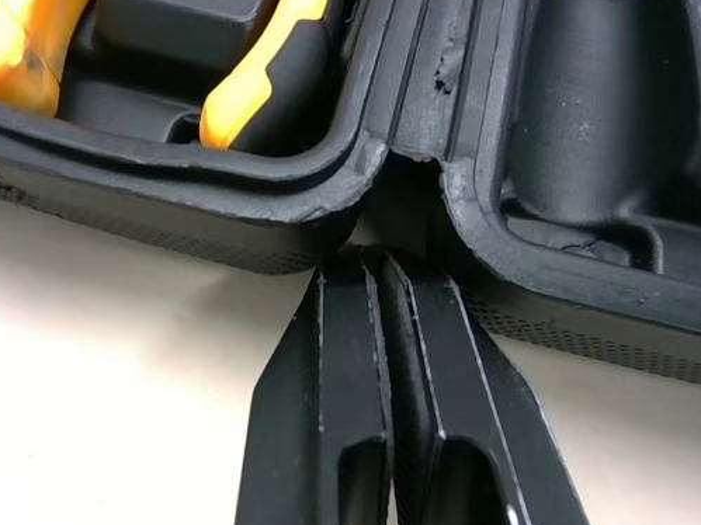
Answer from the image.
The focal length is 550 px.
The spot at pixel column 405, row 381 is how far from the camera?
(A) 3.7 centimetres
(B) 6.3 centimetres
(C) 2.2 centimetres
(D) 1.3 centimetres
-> B
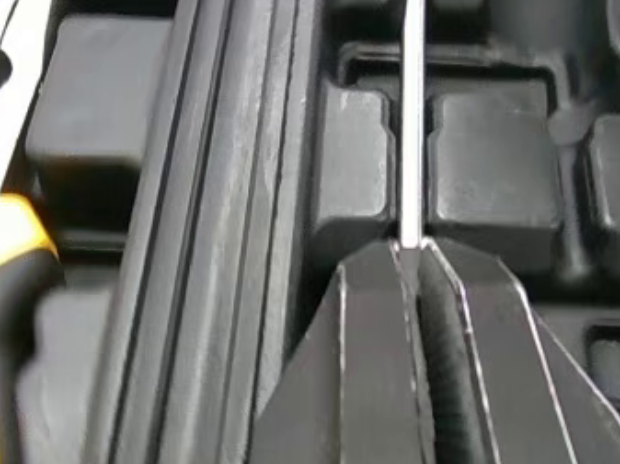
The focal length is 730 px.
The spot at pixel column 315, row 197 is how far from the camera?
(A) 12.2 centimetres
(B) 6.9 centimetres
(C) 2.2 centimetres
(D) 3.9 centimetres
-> A
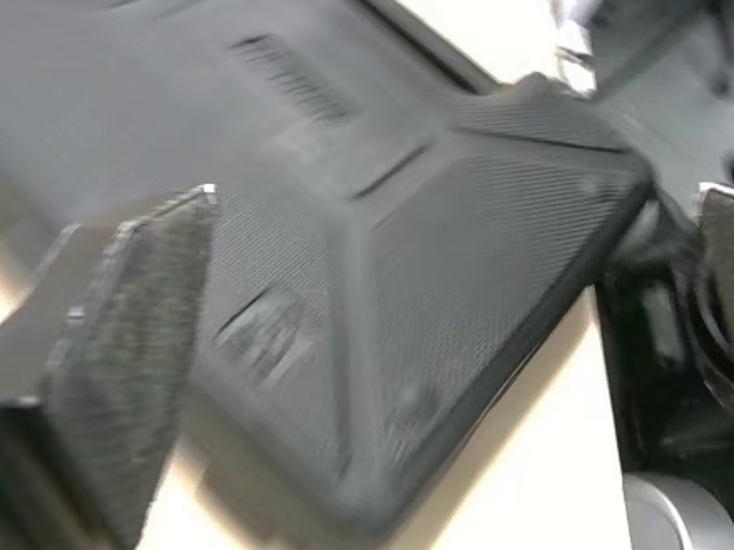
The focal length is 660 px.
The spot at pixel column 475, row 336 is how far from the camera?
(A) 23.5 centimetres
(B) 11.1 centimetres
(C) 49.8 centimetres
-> A
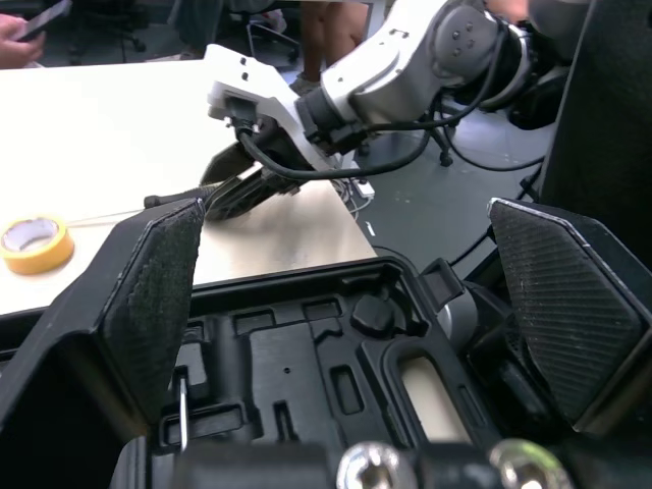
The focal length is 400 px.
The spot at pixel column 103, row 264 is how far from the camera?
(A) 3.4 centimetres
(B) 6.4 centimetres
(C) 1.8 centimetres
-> B
